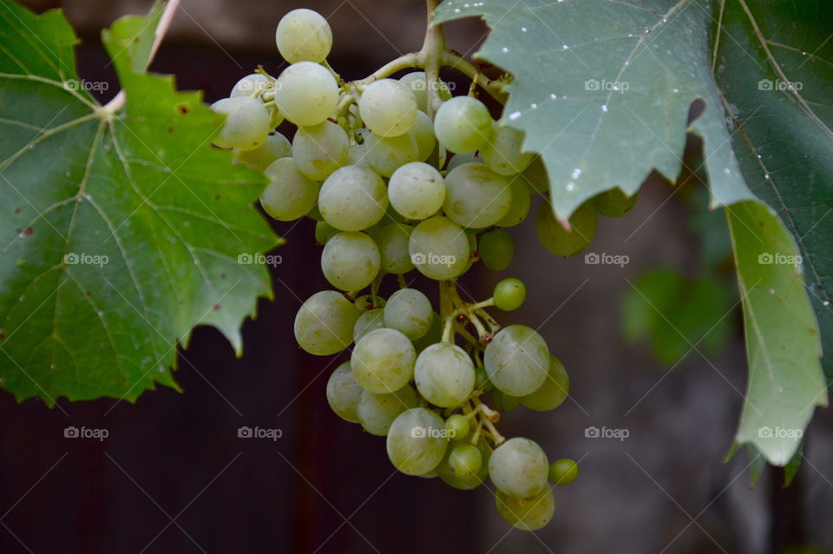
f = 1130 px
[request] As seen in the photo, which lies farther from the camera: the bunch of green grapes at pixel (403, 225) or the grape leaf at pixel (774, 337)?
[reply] bunch of green grapes
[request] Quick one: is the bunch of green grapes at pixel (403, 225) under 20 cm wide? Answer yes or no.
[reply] Yes
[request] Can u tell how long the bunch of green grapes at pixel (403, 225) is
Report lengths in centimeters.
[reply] 16.4
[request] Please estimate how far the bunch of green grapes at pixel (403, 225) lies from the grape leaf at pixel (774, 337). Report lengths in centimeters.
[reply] 11.3
